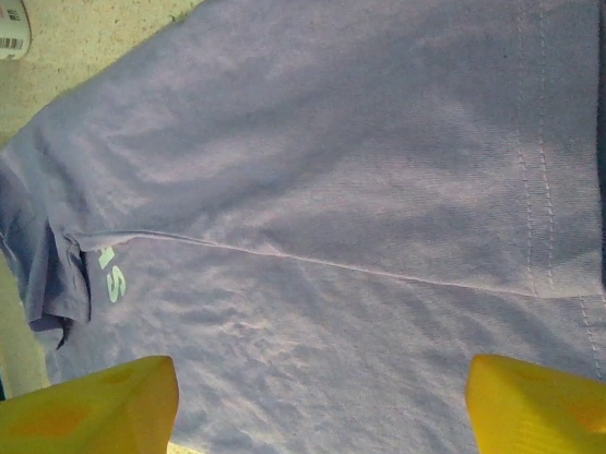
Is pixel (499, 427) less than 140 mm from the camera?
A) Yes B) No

A

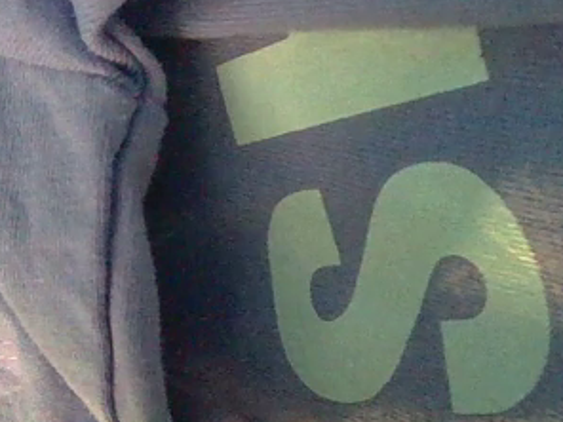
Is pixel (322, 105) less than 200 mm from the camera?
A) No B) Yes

B

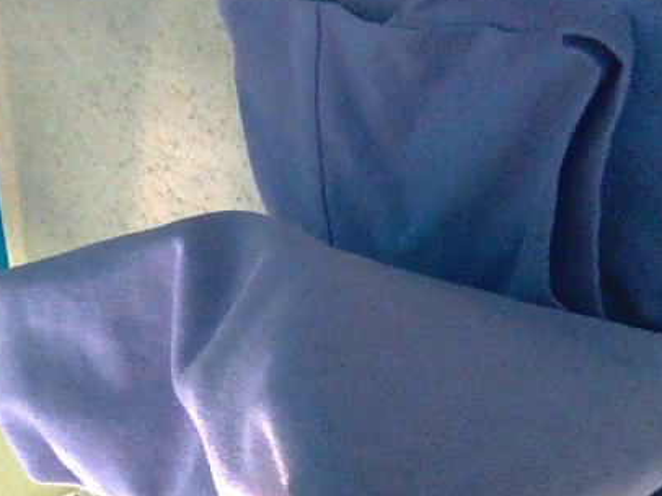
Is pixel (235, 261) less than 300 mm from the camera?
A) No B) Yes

B

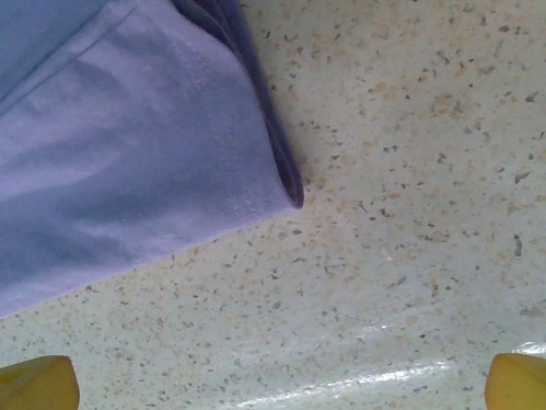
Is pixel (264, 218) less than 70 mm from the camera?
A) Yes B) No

B

